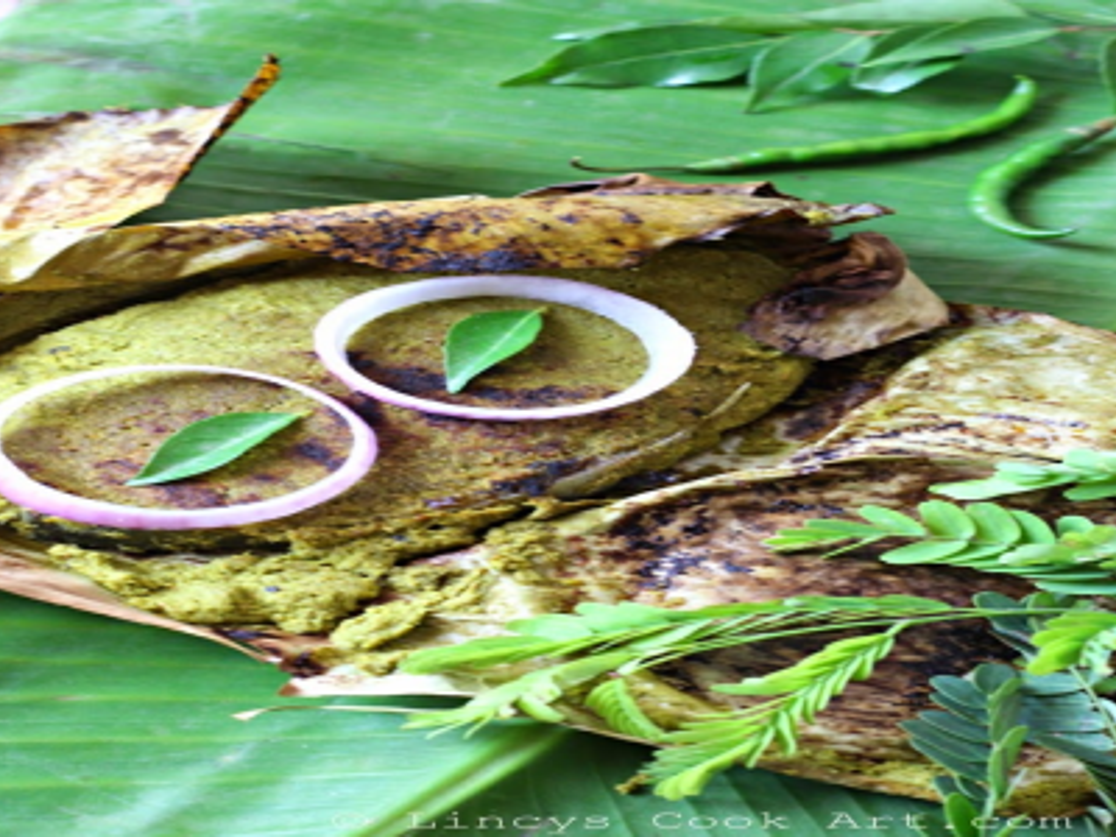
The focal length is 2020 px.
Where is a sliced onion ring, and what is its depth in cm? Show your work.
Location: (545, 288)
Edge pixels: (316, 333), (696, 344)
Size in pixels = sqrt((696 - 316)**2 + (344 - 333)**2) = 380 px
Actual size ~ 5.2 cm
Depth = focal length * actual size / size in pixels = 2020 * 5.2 / 380 = 27.6 cm
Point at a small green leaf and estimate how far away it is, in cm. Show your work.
Location: (651, 57)
Edge pixels: (503, 82), (774, 40)
Size in pixels = sqrt((774 - 503)**2 + (82 - 40)**2) = 274 px
Actual size ~ 5.3 cm
Depth = focal length * actual size / size in pixels = 2020 * 5.3 / 274 = 39.1 cm
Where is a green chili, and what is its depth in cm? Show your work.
Location: (874, 143)
Edge pixels: (578, 166), (1036, 99)
Size in pixels = sqrt((1036 - 578)**2 + (166 - 99)**2) = 463 px
Actual size ~ 8.6 cm
Depth = focal length * actual size / size in pixels = 2020 * 8.6 / 463 = 37.5 cm
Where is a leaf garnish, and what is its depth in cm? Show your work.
Location: (210, 445)
Edge pixels: (126, 484), (297, 414)
Size in pixels = sqrt((297 - 126)**2 + (484 - 414)**2) = 185 px
Actual size ~ 2.2 cm
Depth = focal length * actual size / size in pixels = 2020 * 2.2 / 185 = 24.0 cm
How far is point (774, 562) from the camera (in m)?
0.231
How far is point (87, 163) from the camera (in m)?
0.314
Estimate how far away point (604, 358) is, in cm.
27.4
